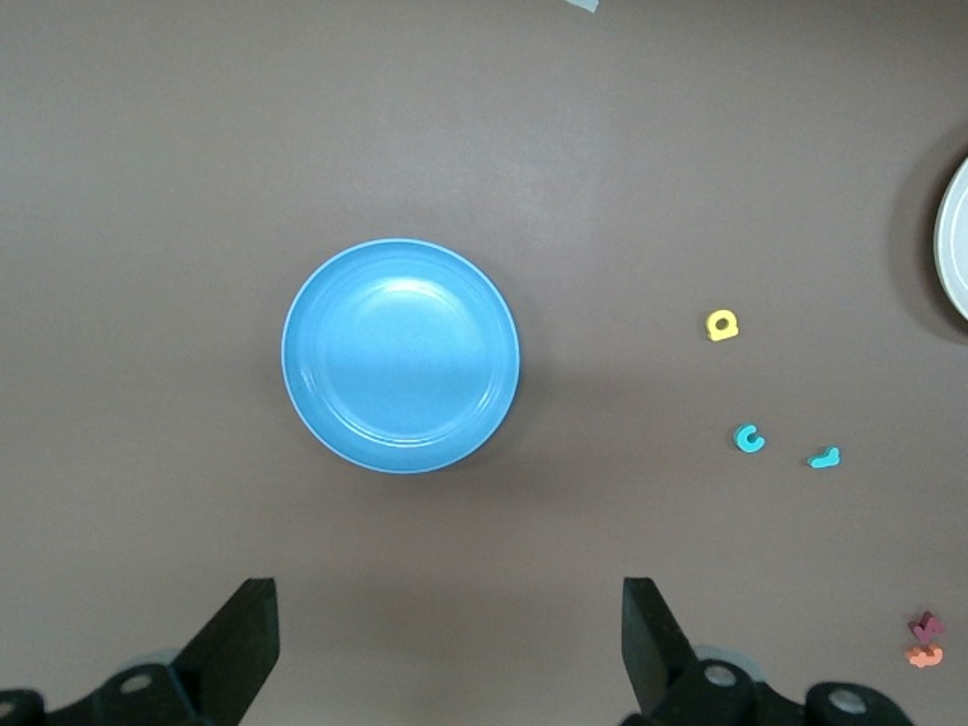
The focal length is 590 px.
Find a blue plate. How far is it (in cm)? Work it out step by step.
Pixel: (401, 354)
Edge pixels: (282, 356), (519, 356)
Apparent size = 519 - 282 = 237 px
Real size ≈ 19.7 cm
Depth = focal length × real size / apparent size = 590 × 19.7 / 237 = 49.0 cm
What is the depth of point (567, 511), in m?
0.536
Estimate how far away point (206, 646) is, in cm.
11.6
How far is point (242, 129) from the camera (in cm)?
47.7
